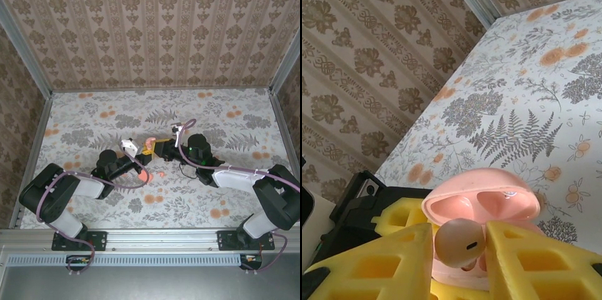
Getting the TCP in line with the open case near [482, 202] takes nine millimetres right and two millimetres up.
